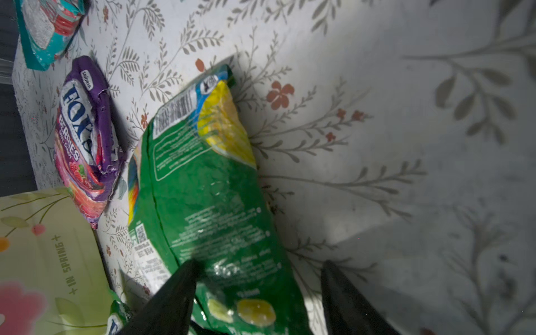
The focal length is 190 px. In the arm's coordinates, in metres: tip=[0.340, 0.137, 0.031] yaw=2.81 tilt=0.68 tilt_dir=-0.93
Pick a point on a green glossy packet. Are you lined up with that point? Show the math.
Green glossy packet: pixel (208, 188)
Going straight down, the gripper lands at: (255, 270)
Error right in the picture ≈ -0.014 m
Error up in the picture ≈ 0.041 m
Picture right, in the arm's axes = (cos(yaw), sin(yaw)) = (cos(2.81), sin(2.81)) = (-0.946, 0.326)
Picture up, in the arm's axes = (-sin(yaw), cos(yaw)) = (-0.326, -0.946)
Move = error right * picture right + error up * picture up = -0.014 * (-0.946, 0.326) + 0.041 * (-0.326, -0.946) = (0.000, -0.043) m
New position = tip + move = (0.340, 0.137) + (0.000, -0.043) = (0.340, 0.094) m
Distance to move = sqrt(0.000^2 + (-0.043)^2) = 0.043 m
Lined up (within 0.02 m)? 0.043 >= 0.02, so no
